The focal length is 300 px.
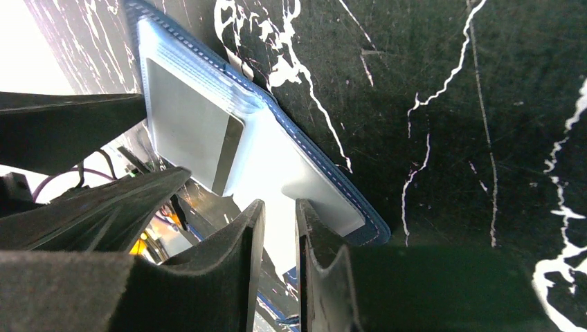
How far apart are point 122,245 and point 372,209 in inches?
5.13

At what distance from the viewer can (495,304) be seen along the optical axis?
30mm

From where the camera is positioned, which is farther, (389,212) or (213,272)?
(389,212)

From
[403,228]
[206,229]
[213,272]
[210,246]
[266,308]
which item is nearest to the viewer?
[213,272]

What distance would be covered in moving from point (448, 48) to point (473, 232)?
56 millimetres

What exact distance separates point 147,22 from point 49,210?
0.305 feet

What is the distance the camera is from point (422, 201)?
10.1 centimetres

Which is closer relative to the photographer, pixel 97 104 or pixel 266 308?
pixel 97 104

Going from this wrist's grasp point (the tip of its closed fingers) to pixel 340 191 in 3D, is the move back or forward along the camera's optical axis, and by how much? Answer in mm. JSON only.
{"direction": "back", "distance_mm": 25}

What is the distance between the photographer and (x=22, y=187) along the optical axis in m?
0.173

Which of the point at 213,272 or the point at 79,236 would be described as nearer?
the point at 213,272

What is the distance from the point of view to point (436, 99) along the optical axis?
0.262ft

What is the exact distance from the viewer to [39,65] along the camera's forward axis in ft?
1.778

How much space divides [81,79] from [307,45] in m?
0.478

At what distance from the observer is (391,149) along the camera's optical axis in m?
0.099

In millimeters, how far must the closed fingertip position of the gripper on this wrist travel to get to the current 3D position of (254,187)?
29

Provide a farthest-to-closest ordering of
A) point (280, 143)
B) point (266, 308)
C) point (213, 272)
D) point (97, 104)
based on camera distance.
point (266, 308), point (97, 104), point (280, 143), point (213, 272)

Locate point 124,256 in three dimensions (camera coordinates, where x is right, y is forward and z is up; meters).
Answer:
(-0.021, 0.037, -0.011)

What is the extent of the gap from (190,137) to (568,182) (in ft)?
0.540

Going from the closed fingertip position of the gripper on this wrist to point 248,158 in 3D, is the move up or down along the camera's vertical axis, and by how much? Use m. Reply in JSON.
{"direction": "up", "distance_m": 0.024}

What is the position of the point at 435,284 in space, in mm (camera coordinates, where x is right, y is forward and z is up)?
(15, 31, -12)

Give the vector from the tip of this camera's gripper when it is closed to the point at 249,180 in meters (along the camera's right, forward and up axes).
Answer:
(-0.018, 0.024, 0.011)

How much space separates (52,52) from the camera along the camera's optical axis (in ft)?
1.712

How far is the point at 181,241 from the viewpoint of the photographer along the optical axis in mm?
505

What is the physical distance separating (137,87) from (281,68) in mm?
202

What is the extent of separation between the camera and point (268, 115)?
0.134 meters

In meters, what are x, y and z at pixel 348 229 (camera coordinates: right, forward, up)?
(0.024, 0.132, -0.026)
